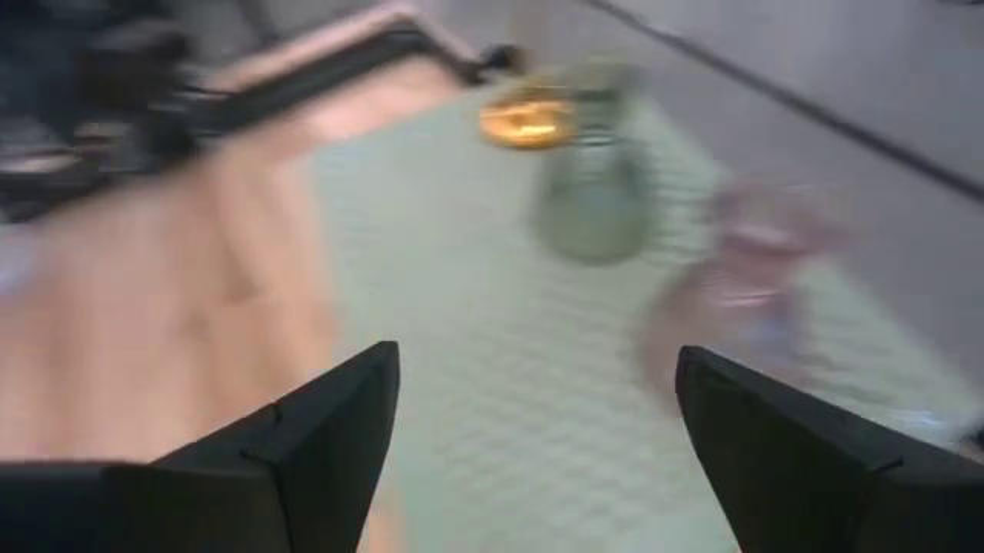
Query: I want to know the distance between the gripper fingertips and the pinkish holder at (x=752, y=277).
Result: Estimated at 364 millimetres.
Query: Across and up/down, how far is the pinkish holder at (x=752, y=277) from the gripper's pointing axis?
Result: It's 201 millimetres right and 87 millimetres down.
